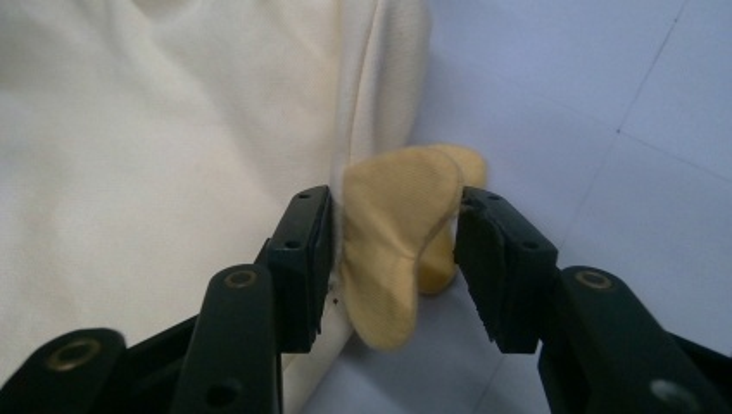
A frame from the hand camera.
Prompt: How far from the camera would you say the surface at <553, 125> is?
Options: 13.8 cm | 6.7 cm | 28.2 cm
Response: 13.8 cm

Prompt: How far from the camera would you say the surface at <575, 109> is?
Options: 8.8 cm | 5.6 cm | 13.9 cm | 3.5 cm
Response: 13.9 cm

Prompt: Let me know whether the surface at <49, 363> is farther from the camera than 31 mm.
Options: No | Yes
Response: Yes

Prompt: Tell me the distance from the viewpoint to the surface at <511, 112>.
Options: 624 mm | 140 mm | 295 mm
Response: 140 mm

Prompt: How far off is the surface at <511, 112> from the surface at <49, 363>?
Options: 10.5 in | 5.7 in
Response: 5.7 in

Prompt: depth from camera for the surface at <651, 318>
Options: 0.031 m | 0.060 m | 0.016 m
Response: 0.060 m

